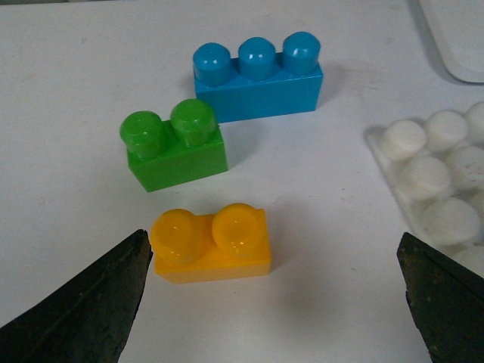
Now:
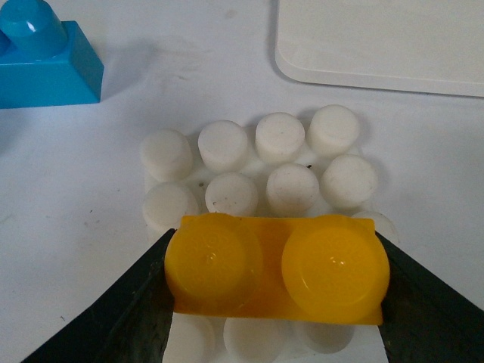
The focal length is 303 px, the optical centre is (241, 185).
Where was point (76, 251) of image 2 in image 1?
[344, 218]
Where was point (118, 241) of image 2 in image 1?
[375, 209]
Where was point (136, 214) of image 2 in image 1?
[380, 189]
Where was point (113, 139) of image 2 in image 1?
[338, 136]
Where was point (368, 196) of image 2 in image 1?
out of view
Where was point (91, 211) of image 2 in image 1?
[343, 189]
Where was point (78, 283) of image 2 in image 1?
[356, 242]
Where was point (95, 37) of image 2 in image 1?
hidden
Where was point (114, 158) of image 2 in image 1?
[345, 149]
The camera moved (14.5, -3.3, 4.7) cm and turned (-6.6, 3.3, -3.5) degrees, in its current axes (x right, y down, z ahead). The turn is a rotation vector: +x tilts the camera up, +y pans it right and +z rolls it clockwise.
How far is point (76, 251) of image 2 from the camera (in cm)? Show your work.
Match in image 1: (344, 218)
Lens distortion: small
With the camera's turn undone = (344, 218) rotated by (6.6, -3.3, 3.5) degrees = (323, 188)
Parallax in x = 323 - 76 = 247 px
Pixels from centre = 323 - 241 = 82 px
Depth = (focal length · move right - pixels from centre · move ahead) / parallax = (303 · 14.5 - 82 · 4.7) / 247 = (4393.5 - 385.4) / 247 = 4008.1 / 247 = 16.2 cm
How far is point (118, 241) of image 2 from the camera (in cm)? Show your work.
Match in image 1: (375, 209)
Lens distortion: small
With the camera's turn undone = (375, 209) rotated by (6.6, -3.3, 3.5) degrees = (354, 181)
Parallax in x = 354 - 118 = 236 px
Pixels from centre = 354 - 241 = 113 px
Depth = (focal length · move right - pixels from centre · move ahead) / parallax = (303 · 14.5 - 113 · 4.7) / 236 = (4393.5 - 531.1) / 236 = 3862.4 / 236 = 16.4 cm
